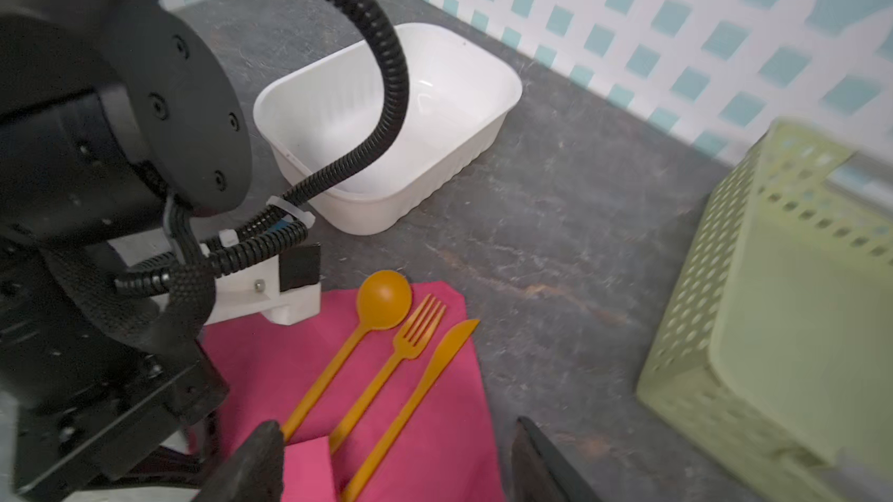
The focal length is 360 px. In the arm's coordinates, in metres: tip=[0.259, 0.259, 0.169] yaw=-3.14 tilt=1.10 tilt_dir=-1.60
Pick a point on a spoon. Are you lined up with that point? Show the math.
Spoon: pixel (382, 296)
Spot straight below the gripper: (377, 488)
Gap right in the picture ≈ 0.001 m
Gap up in the picture ≈ 0.114 m
Picture right, in the arm's axes = (cos(yaw), sin(yaw)) = (cos(-3.14), sin(-3.14)) = (-1.000, -0.002)
Picture up, in the arm's axes = (-sin(yaw), cos(yaw)) = (0.002, -1.000)
Move = gap right · picture right + gap up · picture up = 0.001 · (-1.000, -0.002) + 0.114 · (0.002, -1.000) = (-0.001, -0.114) m
New position = tip + move = (0.259, 0.259) + (-0.001, -0.114) = (0.258, 0.145) m
Distance to move = √((-0.001)² + (-0.114)²) = 0.114 m
Lined up (within 0.02 m)? 0.114 ≥ 0.02, so no
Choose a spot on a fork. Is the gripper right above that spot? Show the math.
Fork: pixel (414, 336)
Spot straight below the gripper: (377, 488)
Gap right in the picture ≈ 0.026 m
Gap up in the picture ≈ 0.091 m
Picture right, in the arm's axes = (cos(yaw), sin(yaw)) = (cos(-3.14), sin(-3.14)) = (-1.000, -0.002)
Picture up, in the arm's axes = (-sin(yaw), cos(yaw)) = (0.002, -1.000)
Move = gap right · picture right + gap up · picture up = 0.026 · (-1.000, -0.002) + 0.091 · (0.002, -1.000) = (-0.026, -0.091) m
New position = tip + move = (0.259, 0.259) + (-0.026, -0.091) = (0.233, 0.168) m
Distance to move = √((-0.026)² + (-0.091)²) = 0.095 m
Lined up (within 0.02 m)? 0.095 ≥ 0.02, so no
